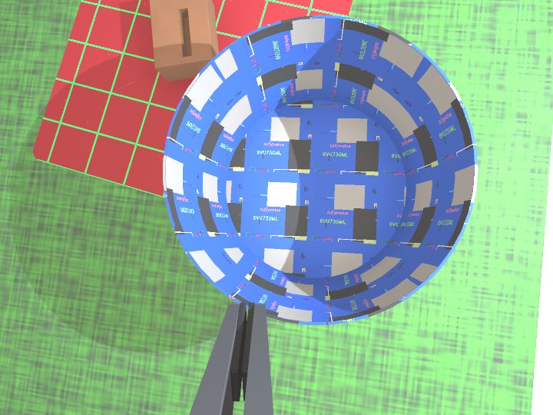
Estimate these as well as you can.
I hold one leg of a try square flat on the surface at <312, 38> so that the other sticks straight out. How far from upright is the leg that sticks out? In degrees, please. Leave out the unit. 87
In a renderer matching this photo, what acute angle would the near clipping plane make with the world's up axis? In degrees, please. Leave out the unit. 82
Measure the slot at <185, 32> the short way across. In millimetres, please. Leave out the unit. 10
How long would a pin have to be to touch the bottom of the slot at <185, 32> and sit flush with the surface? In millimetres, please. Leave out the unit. 15
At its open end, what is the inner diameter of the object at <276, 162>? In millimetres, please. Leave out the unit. 212
